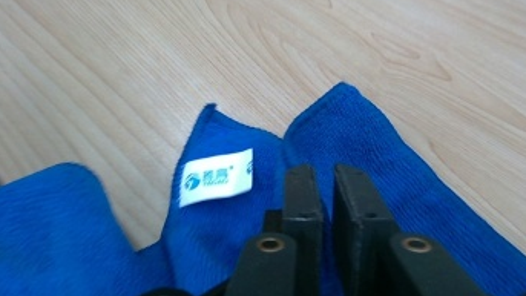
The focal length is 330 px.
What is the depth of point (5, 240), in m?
0.11
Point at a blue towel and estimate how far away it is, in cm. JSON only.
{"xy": [59, 273], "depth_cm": 11.2}
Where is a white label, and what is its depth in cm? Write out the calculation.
Pixel: (216, 175)
Endpoints: (180, 185), (252, 170)
Size in the image = sqrt((252 - 180)^2 + (185 - 170)^2) = 74 px
True size: about 3.2 cm
Distance = focal length * true size / size in the image = 330 * 3.2 / 74 = 14.3 cm
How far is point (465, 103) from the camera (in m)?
0.20
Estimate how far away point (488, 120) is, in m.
0.20
